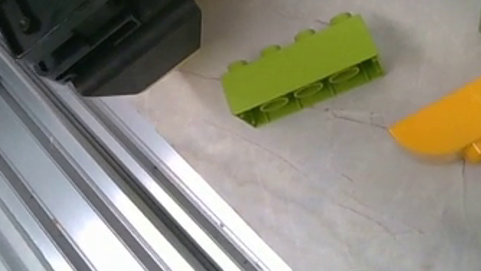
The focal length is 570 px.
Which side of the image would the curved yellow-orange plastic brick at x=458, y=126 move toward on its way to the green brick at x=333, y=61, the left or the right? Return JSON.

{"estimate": "left"}

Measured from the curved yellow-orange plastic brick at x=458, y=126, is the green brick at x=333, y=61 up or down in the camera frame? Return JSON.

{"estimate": "up"}

